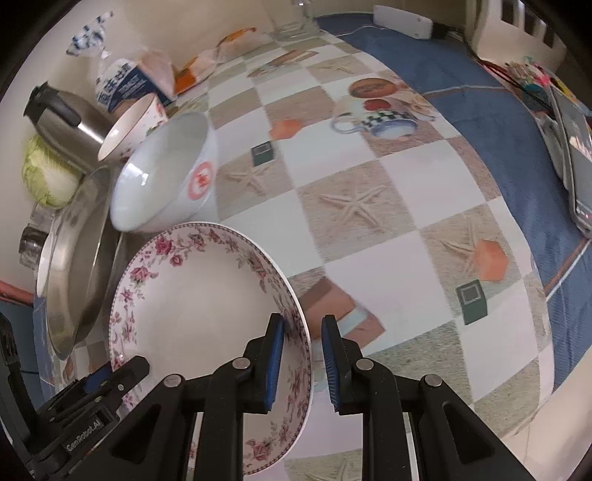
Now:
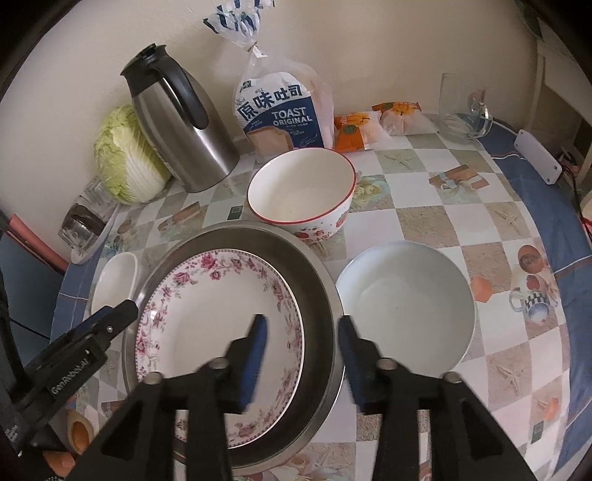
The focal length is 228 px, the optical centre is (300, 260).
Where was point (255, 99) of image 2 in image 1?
[105, 87]
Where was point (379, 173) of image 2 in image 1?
[204, 92]
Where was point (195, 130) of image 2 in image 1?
[78, 127]
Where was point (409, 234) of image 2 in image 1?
[213, 120]
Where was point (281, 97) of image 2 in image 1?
[120, 77]
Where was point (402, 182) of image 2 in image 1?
[221, 88]
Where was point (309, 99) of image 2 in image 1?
[137, 67]
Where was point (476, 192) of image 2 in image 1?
[298, 63]
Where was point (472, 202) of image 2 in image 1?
[290, 71]
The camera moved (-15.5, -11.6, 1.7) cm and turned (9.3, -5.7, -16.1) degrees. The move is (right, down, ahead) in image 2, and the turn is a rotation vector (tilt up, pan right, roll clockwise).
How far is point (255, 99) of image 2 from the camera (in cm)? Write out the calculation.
Same point in image 1: (105, 87)
Lens distortion: too large to triangulate
Estimated depth: about 24.0 cm
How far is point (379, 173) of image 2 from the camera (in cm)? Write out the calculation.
Same point in image 1: (204, 92)
Lens distortion: too large to triangulate
Estimated depth: about 28.4 cm
